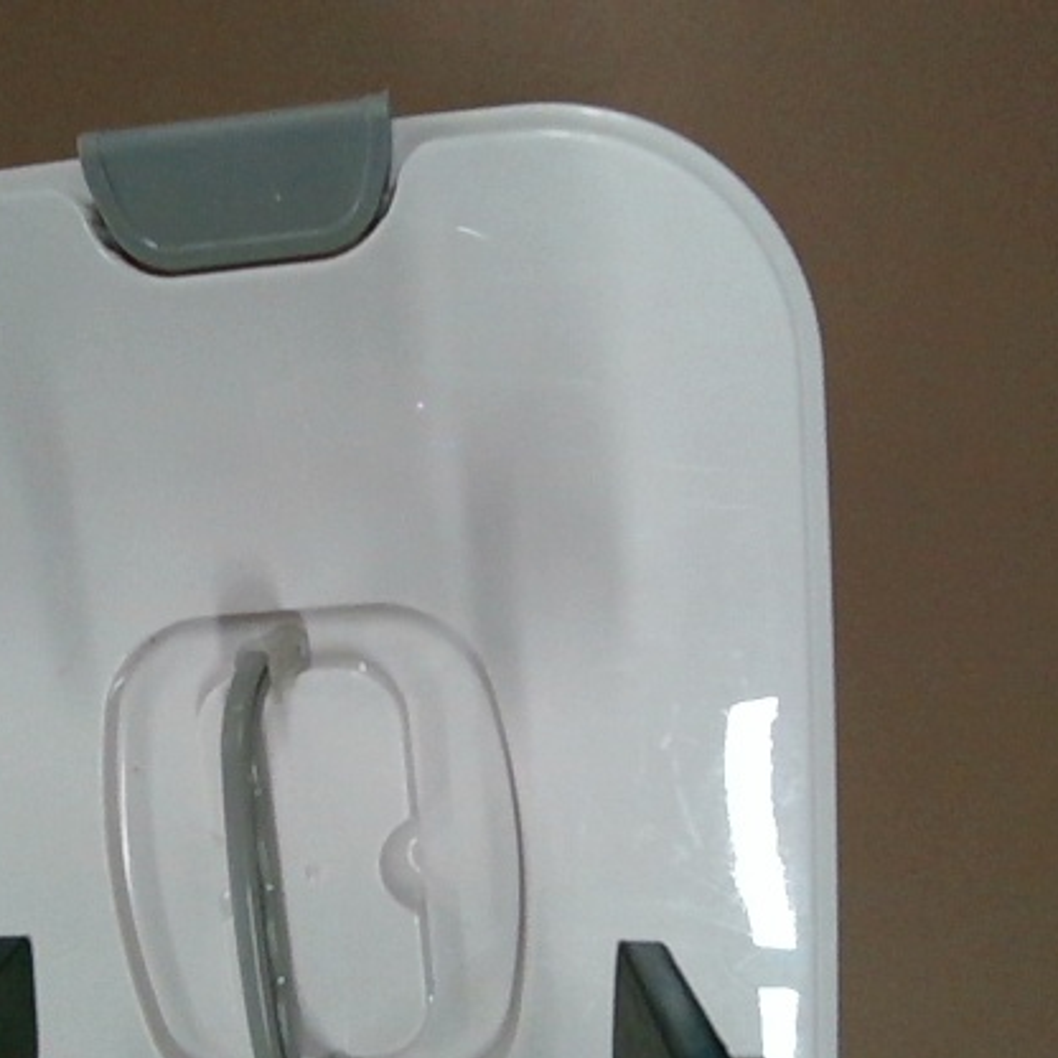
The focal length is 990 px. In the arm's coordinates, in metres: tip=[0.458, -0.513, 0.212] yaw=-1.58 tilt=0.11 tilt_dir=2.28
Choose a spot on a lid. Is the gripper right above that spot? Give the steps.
Lid: pixel (342, 616)
Going straight down, the gripper lands at: (365, 845)
Offset right in the image ≈ -0.003 m
Offset up in the image ≈ 0.054 m
Image right, in the arm's axes = (cos(yaw), sin(yaw)) = (cos(-1.58), sin(-1.58)) = (-0.009, -1.000)
Image up, in the arm's axes = (-sin(yaw), cos(yaw)) = (1.000, -0.009)
Move = offset right · image right + offset up · image up = -0.003 · (-0.009, -1.000) + 0.054 · (1.000, -0.009) = (0.054, 0.003) m
Target = tip + move = (0.458, -0.513) + (0.054, 0.003) = (0.512, -0.510) m
Distance to move = √(0.054² + 0.003²) = 0.054 m
Lined up (within 0.02 m)? 0.054 ≥ 0.02, so no
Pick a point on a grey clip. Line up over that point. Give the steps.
Grey clip: pixel (281, 184)
Going straight down, the gripper lands at: (365, 845)
Offset right in the image ≈ -0.014 m
Offset up in the image ≈ 0.144 m
Image right, in the arm's axes = (cos(yaw), sin(yaw)) = (cos(-1.58), sin(-1.58)) = (-0.009, -1.000)
Image up, in the arm's axes = (-sin(yaw), cos(yaw)) = (1.000, -0.009)
Move = offset right · image right + offset up · image up = -0.014 · (-0.009, -1.000) + 0.144 · (1.000, -0.009) = (0.144, 0.013) m
Target = tip + move = (0.458, -0.513) + (0.144, 0.013) = (0.602, -0.500) m
Distance to move = √(0.144² + 0.013²) = 0.145 m
Lined up already (within 0.02 m)? 0.145 ≥ 0.02, so no
